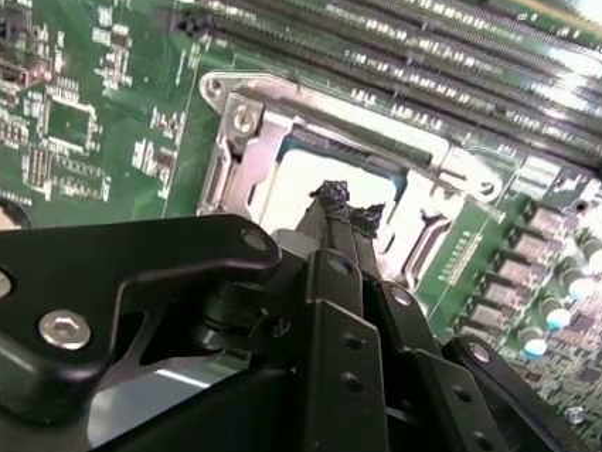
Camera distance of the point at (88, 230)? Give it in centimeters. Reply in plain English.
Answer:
In this image, the depth of the point at (88, 230) is roughly 9.2 cm.
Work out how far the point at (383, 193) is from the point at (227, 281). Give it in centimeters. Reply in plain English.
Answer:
The actual distance between the point at (383, 193) and the point at (227, 281) is close to 9.1 cm.
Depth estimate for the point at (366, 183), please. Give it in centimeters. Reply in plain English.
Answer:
The depth of the point at (366, 183) is 18.3 cm.
